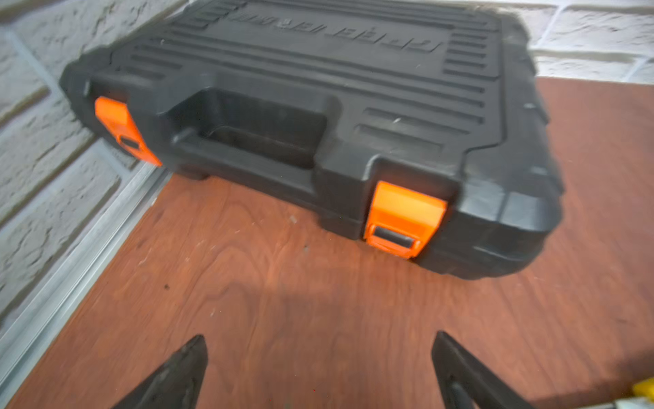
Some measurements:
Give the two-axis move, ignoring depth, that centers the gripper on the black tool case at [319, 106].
Left 0.2 centimeters, up 7.7 centimeters.
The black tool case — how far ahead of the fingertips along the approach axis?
9.8 centimeters.
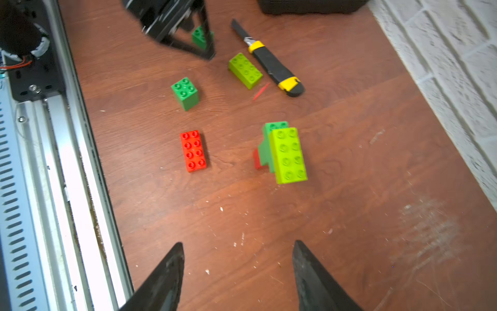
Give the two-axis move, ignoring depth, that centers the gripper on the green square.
Left 9.3 centimeters, up 4.1 centimeters.
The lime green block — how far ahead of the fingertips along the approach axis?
12.8 centimeters.
